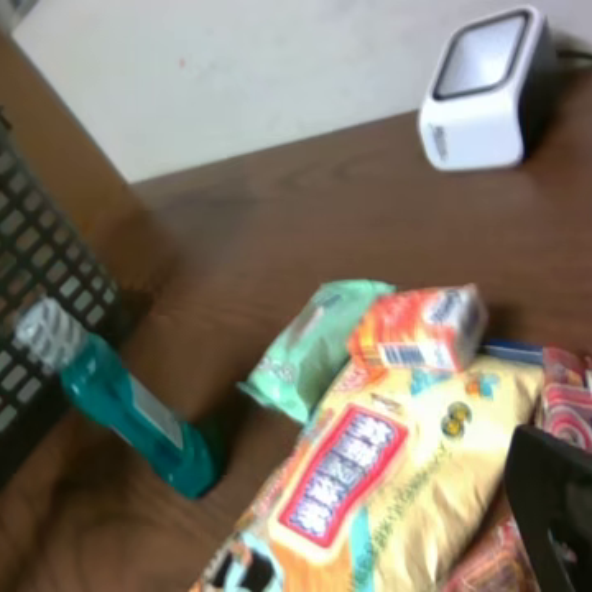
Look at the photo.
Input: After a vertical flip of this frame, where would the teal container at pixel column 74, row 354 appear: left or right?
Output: Left
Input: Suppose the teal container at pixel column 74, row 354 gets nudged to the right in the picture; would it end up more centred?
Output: Yes
